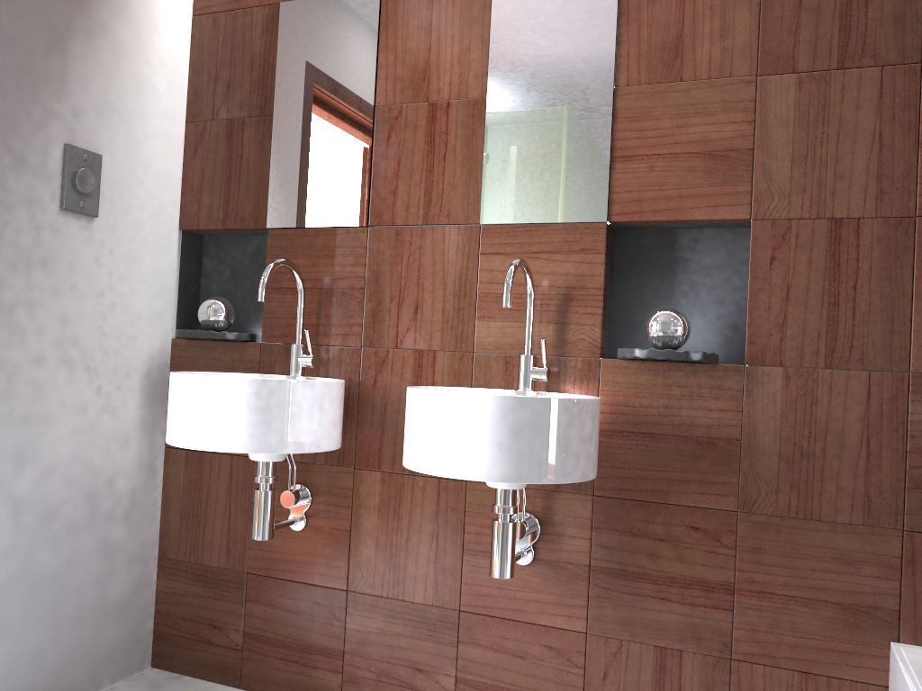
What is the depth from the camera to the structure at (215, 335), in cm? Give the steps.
Opposite edges: (175, 333), (255, 337)
Physical size across the line of sight: about 22.9 cm
Size in pixels = sqrt((255 - 175)^2 + (337 - 333)^2) = 80 px
Focal length: about 800 px
Depth = focal length * physical size / size in pixels = 800 * 22.9 / 80 = 229.0 cm
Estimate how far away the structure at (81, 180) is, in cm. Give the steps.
Opposite edges: (83, 148), (78, 213)
Physical size across the line of sight: about 16.3 cm
Size in pixels = sqrt((83 - 78)^2 + (213 - 148)^2) = 65 px
Depth = focal length * physical size / size in pixels = 800 * 16.3 / 65 = 200.6 cm
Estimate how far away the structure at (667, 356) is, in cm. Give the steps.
Opposite edges: (616, 352), (718, 357)
Physical size across the line of sight: about 22.9 cm
Size in pixels = sqrt((718 - 616)^2 + (357 - 352)^2) = 102 px
Depth = focal length * physical size / size in pixels = 800 * 22.9 / 102 = 179.6 cm
